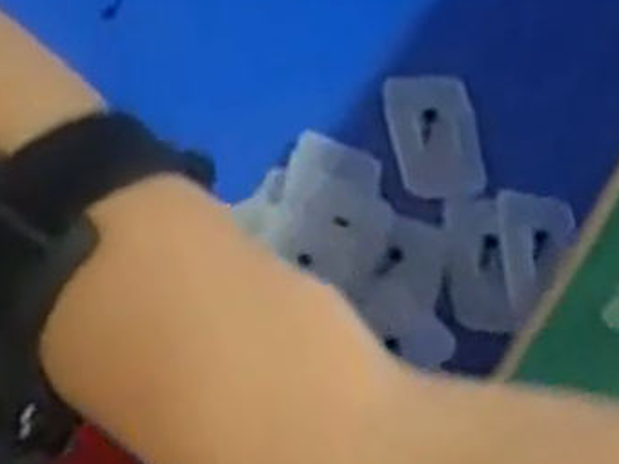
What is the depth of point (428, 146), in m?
0.697
